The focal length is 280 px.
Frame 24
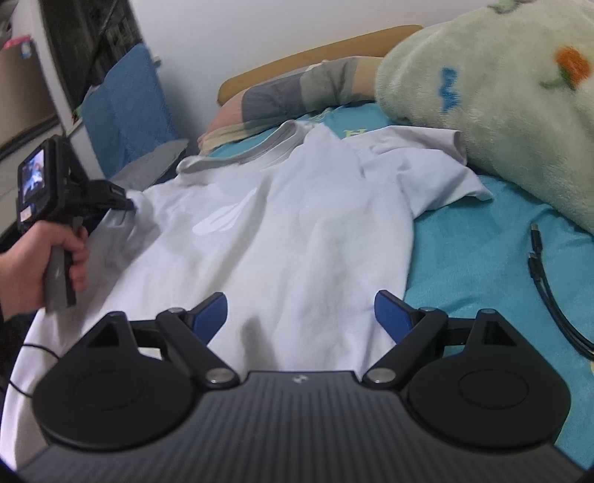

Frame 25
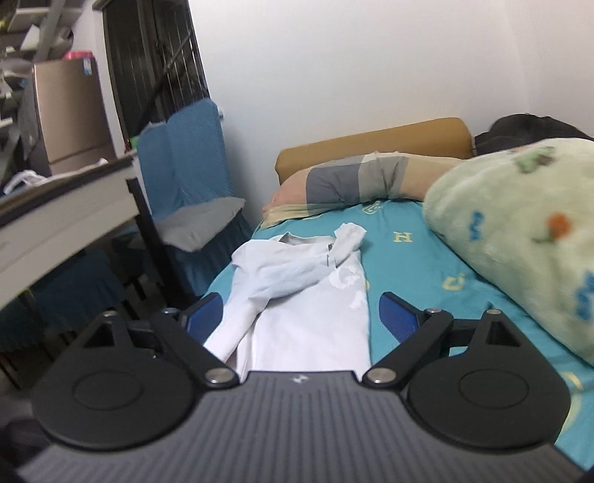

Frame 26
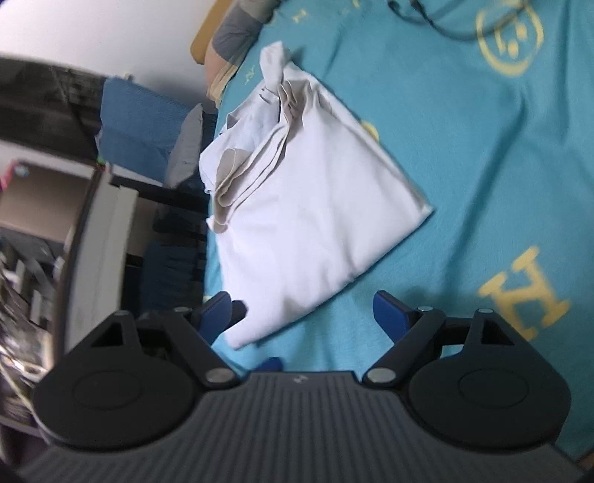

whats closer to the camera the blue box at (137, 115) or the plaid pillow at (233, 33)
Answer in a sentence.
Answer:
For the blue box at (137, 115) versus the plaid pillow at (233, 33), closer to the camera is the plaid pillow.
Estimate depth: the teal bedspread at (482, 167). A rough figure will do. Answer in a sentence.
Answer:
In this image, the depth of the teal bedspread at (482, 167) is roughly 0.14 m.
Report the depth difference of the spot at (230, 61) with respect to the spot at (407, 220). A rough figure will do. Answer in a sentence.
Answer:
The front-to-back separation from the spot at (407, 220) back to the spot at (230, 61) is 0.53 m.
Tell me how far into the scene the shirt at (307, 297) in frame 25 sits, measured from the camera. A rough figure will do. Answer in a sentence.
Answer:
The shirt at (307, 297) in frame 25 sits 0.45 m from the camera.
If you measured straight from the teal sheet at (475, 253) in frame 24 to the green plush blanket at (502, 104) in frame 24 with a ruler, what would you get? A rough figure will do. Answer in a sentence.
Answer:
The segment joining the teal sheet at (475, 253) in frame 24 and the green plush blanket at (502, 104) in frame 24 has a length of 0.14 m.
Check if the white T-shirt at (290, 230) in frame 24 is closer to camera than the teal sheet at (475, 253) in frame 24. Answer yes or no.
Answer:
no
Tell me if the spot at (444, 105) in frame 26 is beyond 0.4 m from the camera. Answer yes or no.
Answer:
no
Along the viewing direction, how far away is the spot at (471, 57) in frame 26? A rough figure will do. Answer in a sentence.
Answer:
The photo places the spot at (471, 57) in frame 26 at a depth of 0.17 m.
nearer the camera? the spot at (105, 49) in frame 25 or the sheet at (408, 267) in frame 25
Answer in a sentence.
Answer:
Depth-wise, of the spot at (105, 49) in frame 25 and the sheet at (408, 267) in frame 25, the nearer is the sheet at (408, 267) in frame 25.
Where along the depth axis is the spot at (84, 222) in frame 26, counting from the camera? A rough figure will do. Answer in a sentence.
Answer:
In camera coordinates, the spot at (84, 222) in frame 26 has a depth of 0.70 m.
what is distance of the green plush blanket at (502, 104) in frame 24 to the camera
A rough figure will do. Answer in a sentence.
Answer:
Seen from the camera, the green plush blanket at (502, 104) in frame 24 lies at a depth of 0.18 m.
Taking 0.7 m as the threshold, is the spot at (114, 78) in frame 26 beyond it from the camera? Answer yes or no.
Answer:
yes
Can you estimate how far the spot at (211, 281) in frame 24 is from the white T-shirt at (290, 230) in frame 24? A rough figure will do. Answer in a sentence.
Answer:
Going straight from the white T-shirt at (290, 230) in frame 24 to the spot at (211, 281) in frame 24 covers 0.08 m.
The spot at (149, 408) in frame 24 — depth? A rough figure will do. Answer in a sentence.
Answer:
The camera is separated from the spot at (149, 408) in frame 24 by 0.04 m.
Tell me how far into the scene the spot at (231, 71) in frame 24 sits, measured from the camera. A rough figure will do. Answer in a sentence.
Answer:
The spot at (231, 71) in frame 24 lies at roughly 1.00 m from the camera.
